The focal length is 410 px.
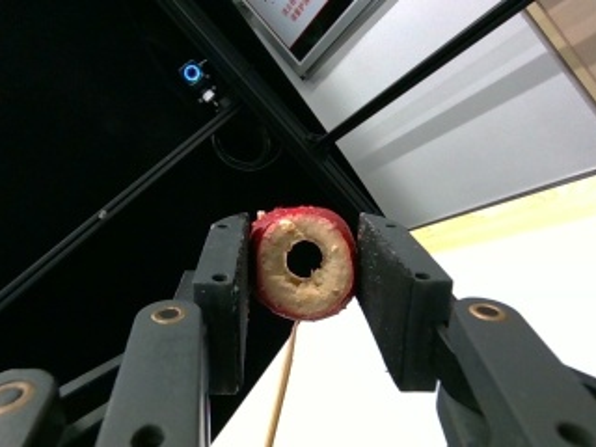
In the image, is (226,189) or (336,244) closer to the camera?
(336,244)

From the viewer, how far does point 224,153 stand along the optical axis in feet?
5.02

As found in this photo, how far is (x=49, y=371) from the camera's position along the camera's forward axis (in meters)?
1.09

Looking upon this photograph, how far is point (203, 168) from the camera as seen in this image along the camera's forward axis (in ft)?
4.83

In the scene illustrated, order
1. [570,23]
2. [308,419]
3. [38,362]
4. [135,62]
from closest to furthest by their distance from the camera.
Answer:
[308,419]
[38,362]
[570,23]
[135,62]

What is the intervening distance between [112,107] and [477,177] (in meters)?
1.37

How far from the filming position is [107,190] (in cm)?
126.4

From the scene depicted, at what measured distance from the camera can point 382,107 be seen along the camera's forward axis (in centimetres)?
128.5

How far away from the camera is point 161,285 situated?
130.9 centimetres

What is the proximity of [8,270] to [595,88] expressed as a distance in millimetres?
1810

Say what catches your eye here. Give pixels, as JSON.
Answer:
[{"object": "cored red ring", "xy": [304, 263]}]

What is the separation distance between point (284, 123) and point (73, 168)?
2.465ft

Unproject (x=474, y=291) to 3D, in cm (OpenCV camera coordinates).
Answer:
(15.7, 6.1, 37.4)

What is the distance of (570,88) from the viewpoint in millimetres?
1294

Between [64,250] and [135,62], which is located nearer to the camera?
[64,250]

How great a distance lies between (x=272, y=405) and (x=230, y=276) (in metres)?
0.44

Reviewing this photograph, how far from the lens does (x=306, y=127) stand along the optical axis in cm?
160.9

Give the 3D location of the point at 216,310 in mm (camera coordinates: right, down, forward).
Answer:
(-14, 15, 69)
